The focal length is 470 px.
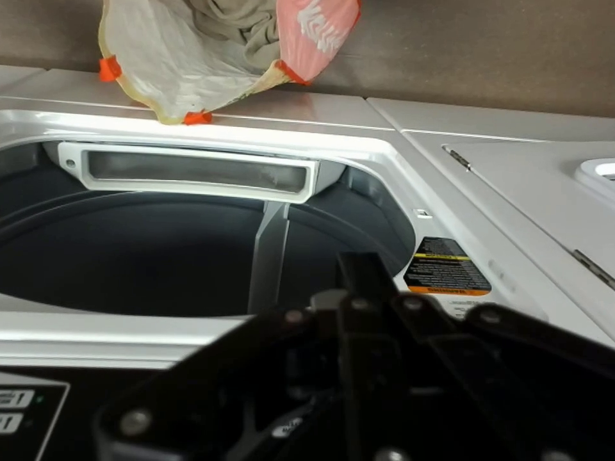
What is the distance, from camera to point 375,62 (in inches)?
43.66

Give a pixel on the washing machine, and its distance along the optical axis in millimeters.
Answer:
[52,324], 291 millimeters

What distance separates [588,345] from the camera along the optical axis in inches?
4.47

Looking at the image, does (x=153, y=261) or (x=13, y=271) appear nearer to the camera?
(x=13, y=271)

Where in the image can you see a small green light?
[39, 399]

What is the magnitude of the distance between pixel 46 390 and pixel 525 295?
0.375 m

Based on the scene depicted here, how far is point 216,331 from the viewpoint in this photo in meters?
0.309

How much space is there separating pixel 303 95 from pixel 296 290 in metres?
0.424

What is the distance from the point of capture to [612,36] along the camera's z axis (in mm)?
1137

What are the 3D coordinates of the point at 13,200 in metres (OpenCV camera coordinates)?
(-0.441, -0.045, 0.674)

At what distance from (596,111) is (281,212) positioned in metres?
0.880

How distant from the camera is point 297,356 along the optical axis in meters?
0.120

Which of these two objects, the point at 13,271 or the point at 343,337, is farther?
the point at 13,271

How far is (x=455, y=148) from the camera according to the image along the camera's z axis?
0.785 metres

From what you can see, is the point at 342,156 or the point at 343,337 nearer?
the point at 343,337

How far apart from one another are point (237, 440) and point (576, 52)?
1.307 m

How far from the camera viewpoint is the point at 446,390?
0.324 feet

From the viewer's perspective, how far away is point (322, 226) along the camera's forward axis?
2.821 ft

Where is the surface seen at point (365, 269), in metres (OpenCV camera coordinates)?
(0.019, 0.013, 0.160)
